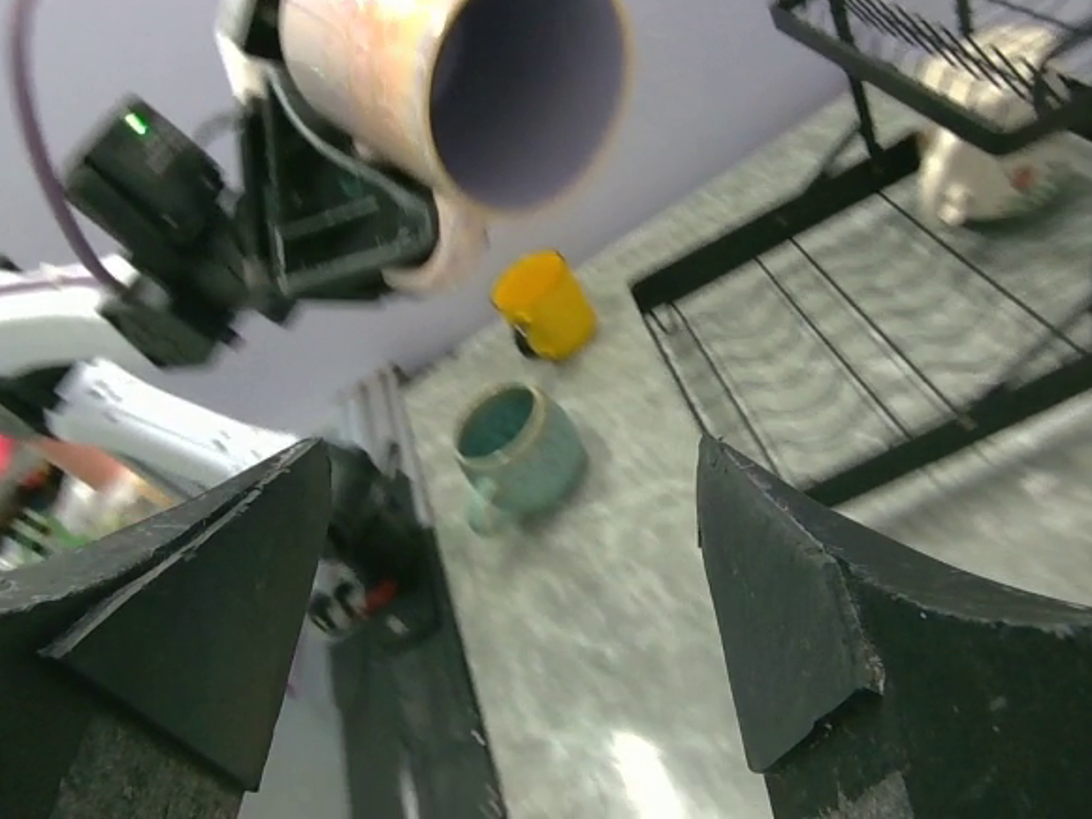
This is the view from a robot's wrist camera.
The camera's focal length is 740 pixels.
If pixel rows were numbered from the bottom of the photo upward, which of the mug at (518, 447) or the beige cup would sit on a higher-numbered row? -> the beige cup
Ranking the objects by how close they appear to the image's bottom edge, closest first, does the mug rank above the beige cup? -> yes
